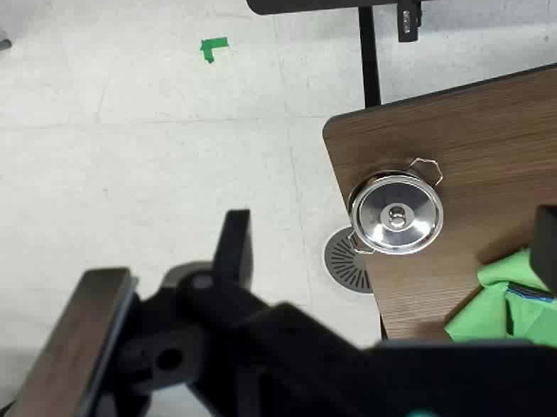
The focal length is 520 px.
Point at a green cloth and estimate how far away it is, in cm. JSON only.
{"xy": [542, 322], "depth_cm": 62.4}
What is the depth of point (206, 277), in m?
0.114
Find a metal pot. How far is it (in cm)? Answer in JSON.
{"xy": [393, 201], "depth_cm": 58.0}
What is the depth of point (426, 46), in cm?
124.4
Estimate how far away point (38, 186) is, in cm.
170.9
